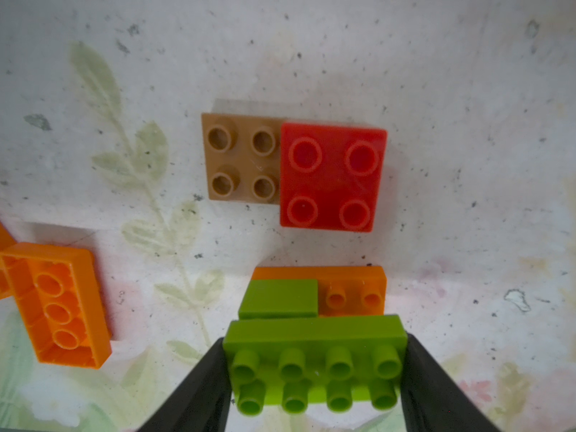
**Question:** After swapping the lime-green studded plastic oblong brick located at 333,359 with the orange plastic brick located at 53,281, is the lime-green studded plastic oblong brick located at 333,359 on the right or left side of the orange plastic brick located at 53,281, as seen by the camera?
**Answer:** left

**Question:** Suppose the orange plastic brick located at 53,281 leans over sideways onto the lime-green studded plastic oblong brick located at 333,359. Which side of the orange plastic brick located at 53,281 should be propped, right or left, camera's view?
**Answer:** right

